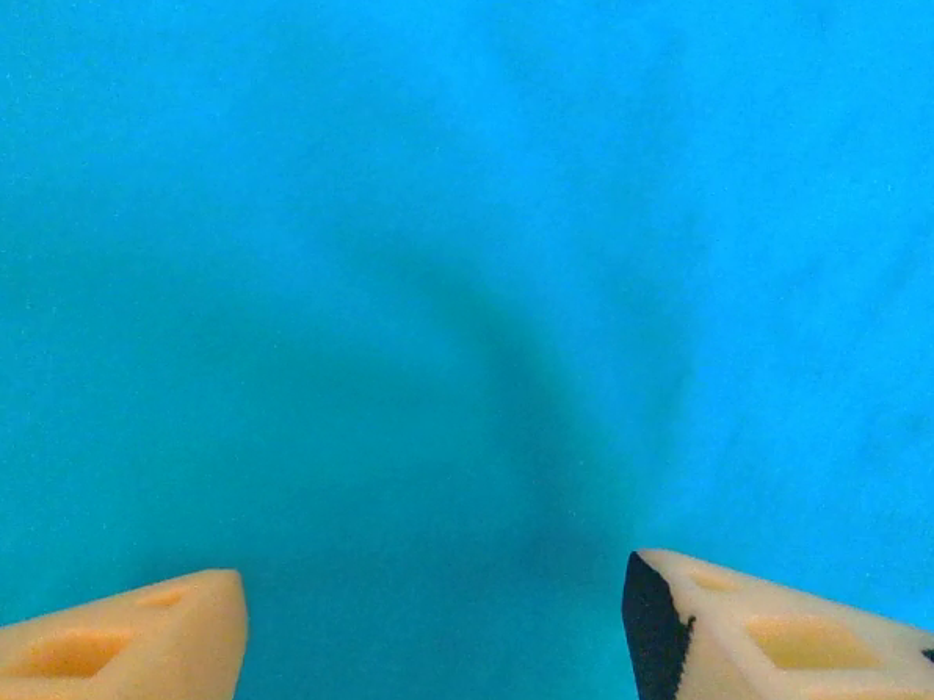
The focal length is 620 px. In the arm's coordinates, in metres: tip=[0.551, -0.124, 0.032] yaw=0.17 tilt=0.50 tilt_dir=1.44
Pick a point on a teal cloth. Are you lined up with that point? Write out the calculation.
Teal cloth: pixel (403, 299)
Going straight down, the gripper lands at: (425, 567)
Offset right in the image ≈ -0.004 m
Offset up in the image ≈ 0.044 m
Image right, in the arm's axes = (cos(yaw), sin(yaw)) = (cos(0.17), sin(0.17)) = (0.986, 0.169)
Image up, in the arm's axes = (-sin(yaw), cos(yaw)) = (-0.169, 0.986)
Move = offset right × image right + offset up × image up = -0.004 × (0.986, 0.169) + 0.044 × (-0.169, 0.986) = (-0.011, 0.043) m
Goal = tip + move = (0.551, -0.124) + (-0.011, 0.043) = (0.540, -0.081) m
Length of the move = √((-0.011)² + 0.043²) = 0.044 m
Lined up (within 0.02 m)? 0.044 ≥ 0.02, so no
